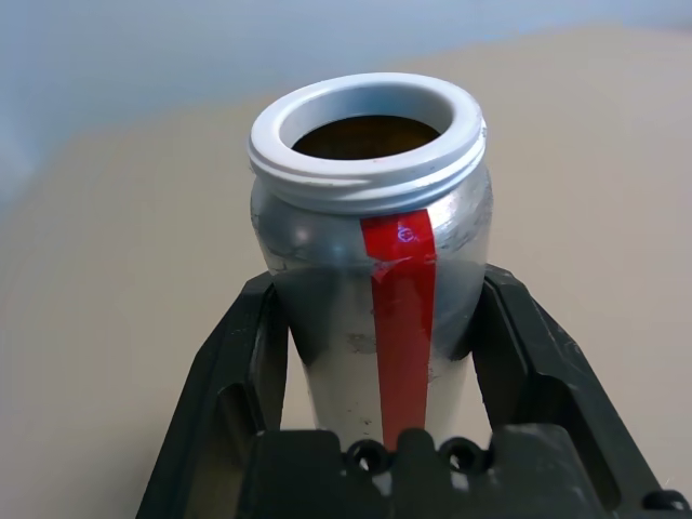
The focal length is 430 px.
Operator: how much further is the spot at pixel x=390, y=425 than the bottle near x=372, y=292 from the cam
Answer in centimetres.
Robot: Along the optical axis, the spot at pixel x=390, y=425 is offset behind the bottle near x=372, y=292 by 2.7 cm.
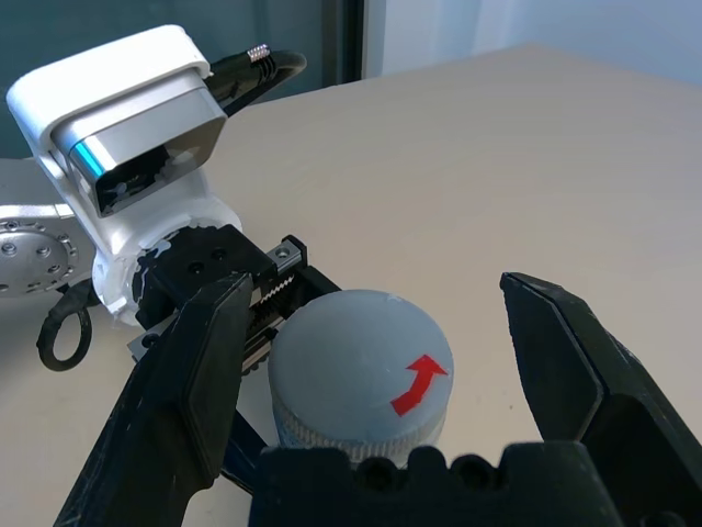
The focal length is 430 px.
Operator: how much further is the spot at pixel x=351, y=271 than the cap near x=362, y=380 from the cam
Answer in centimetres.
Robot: Along the optical axis, the spot at pixel x=351, y=271 is offset behind the cap near x=362, y=380 by 31.8 cm.
